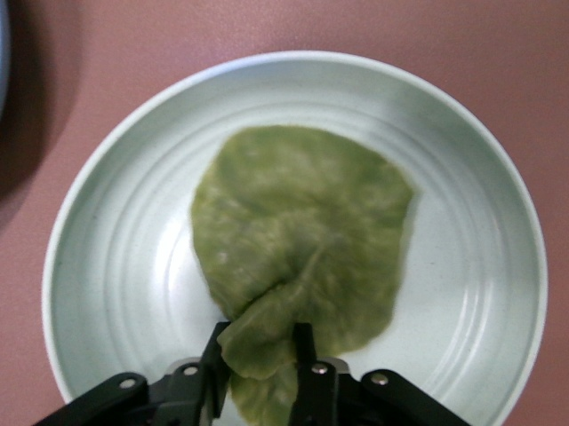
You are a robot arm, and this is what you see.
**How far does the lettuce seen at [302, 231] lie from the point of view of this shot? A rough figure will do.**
14 cm.

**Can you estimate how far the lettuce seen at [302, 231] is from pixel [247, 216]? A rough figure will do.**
2 cm.

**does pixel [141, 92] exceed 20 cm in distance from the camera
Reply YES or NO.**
NO.

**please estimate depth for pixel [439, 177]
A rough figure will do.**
15 cm.

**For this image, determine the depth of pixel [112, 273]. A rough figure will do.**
15 cm.

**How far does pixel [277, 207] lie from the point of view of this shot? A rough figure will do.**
14 cm.

